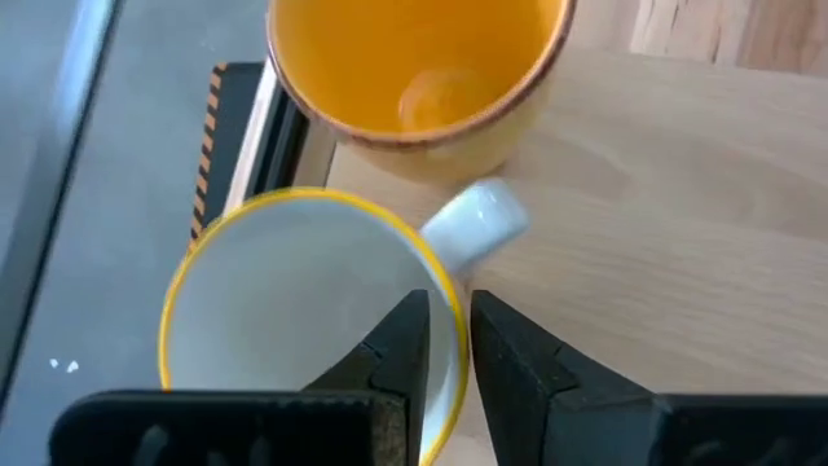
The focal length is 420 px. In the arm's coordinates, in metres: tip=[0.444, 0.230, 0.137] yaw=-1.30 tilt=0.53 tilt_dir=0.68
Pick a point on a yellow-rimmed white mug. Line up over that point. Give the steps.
Yellow-rimmed white mug: pixel (300, 269)
Going straight down, the gripper lands at: (484, 302)
Gap right in the picture ≈ -0.049 m
Gap up in the picture ≈ 0.011 m
Picture right, in the arm's axes = (cos(yaw), sin(yaw)) = (cos(-1.30), sin(-1.30)) = (0.267, -0.964)
Picture up, in the arm's axes = (-sin(yaw), cos(yaw)) = (0.964, 0.267)
Move = gap right × picture right + gap up × picture up = -0.049 × (0.267, -0.964) + 0.011 × (0.964, 0.267) = (-0.002, 0.050) m
Target = tip + move = (0.444, 0.230) + (-0.002, 0.050) = (0.442, 0.280) m
Distance to move = √((-0.002)² + 0.050²) = 0.050 m
Lined up before moving (within 0.02 m)? 0.050 ≥ 0.02, so no
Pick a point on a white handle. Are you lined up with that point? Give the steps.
White handle: pixel (489, 225)
Going straight down, the gripper lands at: (484, 302)
Gap right in the picture ≈ 0.008 m
Gap up in the picture ≈ 0.023 m
Picture right, in the arm's axes = (cos(yaw), sin(yaw)) = (cos(-1.30), sin(-1.30)) = (0.267, -0.964)
Picture up, in the arm's axes = (-sin(yaw), cos(yaw)) = (0.964, 0.267)
Move = gap right × picture right + gap up × picture up = 0.008 × (0.267, -0.964) + 0.023 × (0.964, 0.267) = (0.024, -0.002) m
Target = tip + move = (0.444, 0.230) + (0.024, -0.002) = (0.468, 0.228) m
Distance to move = √(0.024² + (-0.002)²) = 0.024 m
Lined up (within 0.02 m)? 0.024 ≥ 0.02, so no
